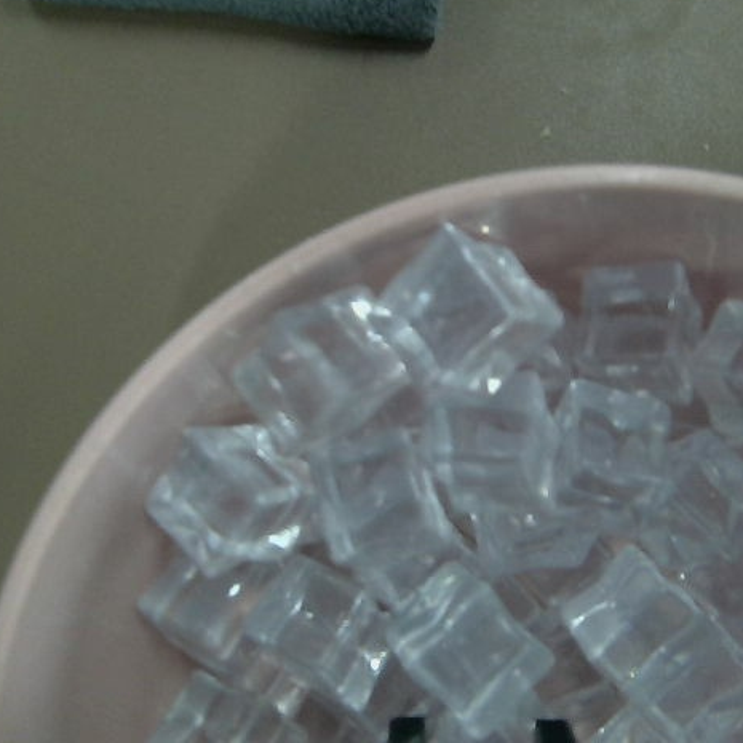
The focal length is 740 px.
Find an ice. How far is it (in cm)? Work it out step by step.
Pixel: (467, 294)
Edges: (417, 255), (518, 363)
Size in the image = sqrt((518 - 417)^2 + (363 - 255)^2) = 148 px
Physical size ≈ 2.9 cm
Depth = focal length * physical size / size in the image = 740 * 2.9 / 148 = 14.5 cm
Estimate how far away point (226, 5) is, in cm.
20.6
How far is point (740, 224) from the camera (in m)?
0.134
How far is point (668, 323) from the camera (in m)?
0.149
